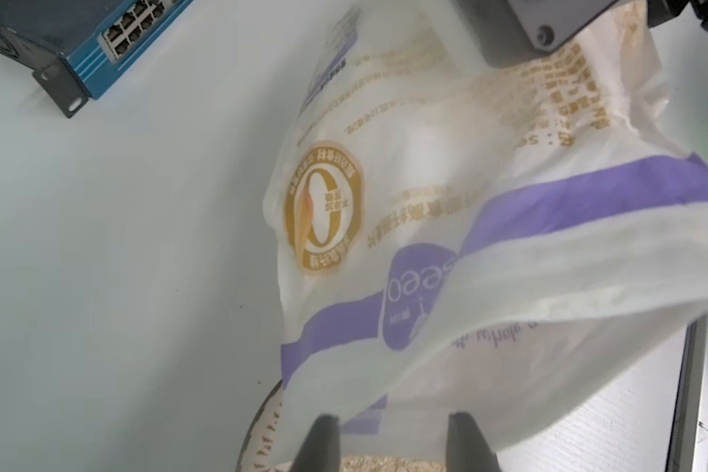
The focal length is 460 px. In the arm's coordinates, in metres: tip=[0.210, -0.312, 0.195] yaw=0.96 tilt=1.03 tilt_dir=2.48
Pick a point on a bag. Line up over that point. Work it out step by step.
Bag: at (504, 235)
Spot straight below the gripper: (362, 456)
Error right in the picture ≈ 0.024 m
Error up in the picture ≈ 0.035 m
Picture right, in the arm's axes = (cos(yaw), sin(yaw)) = (cos(0.96), sin(0.96)) = (0.574, 0.819)
Picture up, in the arm's axes = (-sin(yaw), cos(yaw)) = (-0.819, 0.574)
Move = error right × picture right + error up × picture up = 0.024 × (0.574, 0.819) + 0.035 × (-0.819, 0.574) = (-0.015, 0.040) m
Goal = tip + move = (0.210, -0.312) + (-0.015, 0.040) = (0.195, -0.272) m
Distance to move = √((-0.015)² + 0.040²) = 0.043 m
Lined up before the move (within 0.02 m)? 0.043 ≥ 0.02, so no
